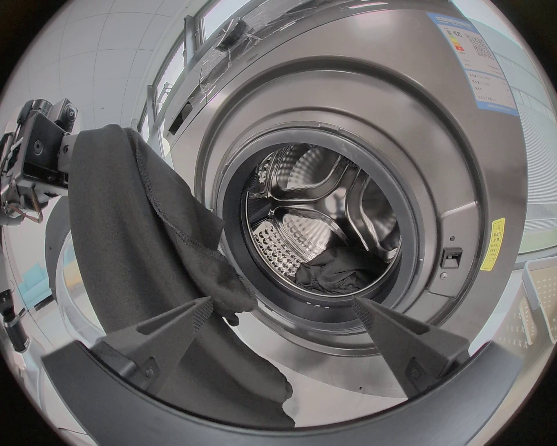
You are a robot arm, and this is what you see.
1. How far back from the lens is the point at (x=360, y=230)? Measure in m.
Estimated at 0.400 m.
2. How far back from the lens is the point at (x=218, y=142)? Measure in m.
Estimated at 0.214 m.
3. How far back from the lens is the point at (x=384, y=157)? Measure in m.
Estimated at 0.109 m.
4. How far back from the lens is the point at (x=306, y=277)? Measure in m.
Estimated at 0.377 m.
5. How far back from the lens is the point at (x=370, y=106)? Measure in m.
Estimated at 0.099 m.
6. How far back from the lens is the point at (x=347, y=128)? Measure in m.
Estimated at 0.119 m.
